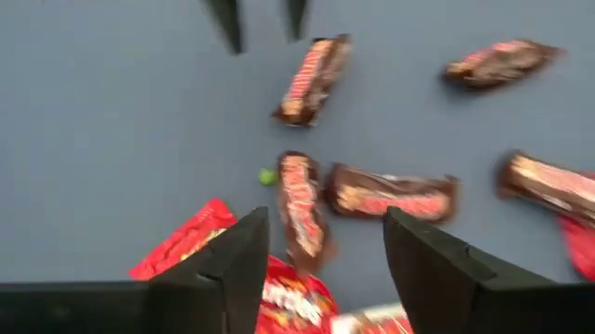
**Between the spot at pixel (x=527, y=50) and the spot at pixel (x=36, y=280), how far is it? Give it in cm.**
About 43.5 cm, straight-line.

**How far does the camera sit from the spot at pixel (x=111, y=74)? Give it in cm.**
Estimated at 29.7 cm.

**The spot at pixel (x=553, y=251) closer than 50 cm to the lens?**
yes

